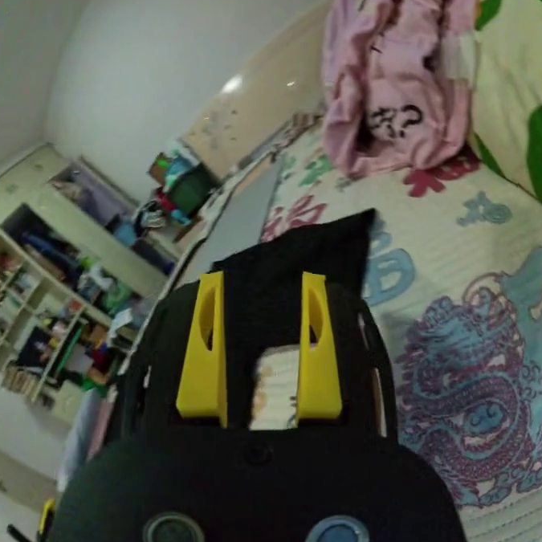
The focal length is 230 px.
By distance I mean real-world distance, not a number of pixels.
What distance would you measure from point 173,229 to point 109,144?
1.897m

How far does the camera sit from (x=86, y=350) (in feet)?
9.602

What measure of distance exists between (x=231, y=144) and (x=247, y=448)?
3.201 meters

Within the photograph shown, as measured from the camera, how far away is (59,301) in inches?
114.31

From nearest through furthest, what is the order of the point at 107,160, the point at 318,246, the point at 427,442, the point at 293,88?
the point at 427,442, the point at 318,246, the point at 293,88, the point at 107,160

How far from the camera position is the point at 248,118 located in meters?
2.436

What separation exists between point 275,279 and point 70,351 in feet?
13.415

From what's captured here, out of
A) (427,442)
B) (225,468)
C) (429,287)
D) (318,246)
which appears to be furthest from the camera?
(318,246)

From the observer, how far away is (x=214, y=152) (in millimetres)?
2818

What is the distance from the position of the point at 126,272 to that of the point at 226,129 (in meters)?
2.856

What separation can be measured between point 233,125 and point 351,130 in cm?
262.8

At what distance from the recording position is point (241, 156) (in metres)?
2.801

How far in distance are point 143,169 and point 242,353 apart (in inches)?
151.70

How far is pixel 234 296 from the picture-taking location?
0.531 m

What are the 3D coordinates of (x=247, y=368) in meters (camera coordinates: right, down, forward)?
(-0.039, 0.165, 0.363)

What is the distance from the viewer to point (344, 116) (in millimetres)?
453

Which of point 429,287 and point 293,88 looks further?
point 293,88

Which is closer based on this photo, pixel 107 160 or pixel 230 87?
pixel 230 87

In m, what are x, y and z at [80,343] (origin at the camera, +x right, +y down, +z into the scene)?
(-3.239, 1.193, 2.900)

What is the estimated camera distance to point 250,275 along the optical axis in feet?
1.804

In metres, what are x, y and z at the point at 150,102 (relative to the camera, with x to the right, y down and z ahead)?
(-1.618, -2.338, 2.356)

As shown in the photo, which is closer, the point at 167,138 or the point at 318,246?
the point at 318,246

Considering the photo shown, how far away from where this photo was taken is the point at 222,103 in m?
2.338
